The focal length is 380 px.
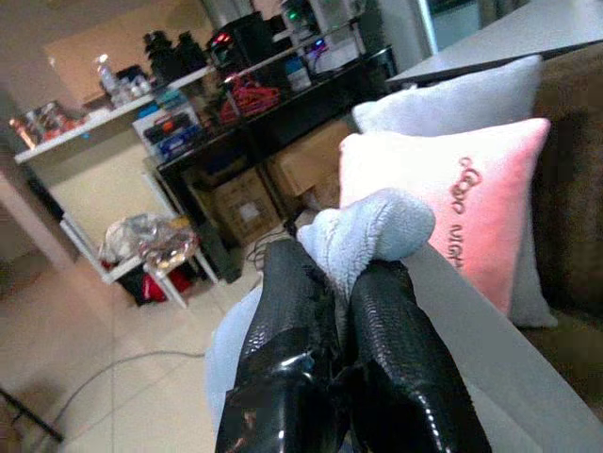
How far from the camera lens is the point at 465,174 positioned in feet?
1.410

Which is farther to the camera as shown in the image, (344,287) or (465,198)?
(465,198)

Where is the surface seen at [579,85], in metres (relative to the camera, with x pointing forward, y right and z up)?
(0.533, 0.388, 0.192)

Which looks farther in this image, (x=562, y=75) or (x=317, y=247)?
(x=562, y=75)

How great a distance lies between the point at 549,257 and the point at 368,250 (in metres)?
0.628

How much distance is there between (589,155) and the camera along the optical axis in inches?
20.28

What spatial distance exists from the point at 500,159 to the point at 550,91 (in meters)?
0.250

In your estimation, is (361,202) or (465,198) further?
(465,198)

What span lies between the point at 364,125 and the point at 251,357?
2.079ft

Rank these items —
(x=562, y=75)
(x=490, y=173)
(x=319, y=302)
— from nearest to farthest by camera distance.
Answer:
1. (x=319, y=302)
2. (x=490, y=173)
3. (x=562, y=75)

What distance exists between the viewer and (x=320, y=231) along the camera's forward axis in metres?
0.088

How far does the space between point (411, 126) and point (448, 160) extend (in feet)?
0.531

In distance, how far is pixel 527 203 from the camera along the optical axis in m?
0.440

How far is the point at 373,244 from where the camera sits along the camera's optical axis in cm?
7.7

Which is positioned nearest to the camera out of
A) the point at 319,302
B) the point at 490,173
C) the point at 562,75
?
the point at 319,302

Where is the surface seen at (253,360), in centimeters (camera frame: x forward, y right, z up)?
(6.1, -0.8, -2.2)

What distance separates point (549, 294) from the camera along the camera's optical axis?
2.001 feet

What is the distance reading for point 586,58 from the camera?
54.3cm

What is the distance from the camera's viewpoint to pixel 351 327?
0.232 feet

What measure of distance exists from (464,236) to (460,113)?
0.207m

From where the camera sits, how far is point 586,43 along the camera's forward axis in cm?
60.7

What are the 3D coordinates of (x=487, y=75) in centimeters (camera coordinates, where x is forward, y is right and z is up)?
(53.0, 25.8, 20.6)

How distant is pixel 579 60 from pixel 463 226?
0.342m
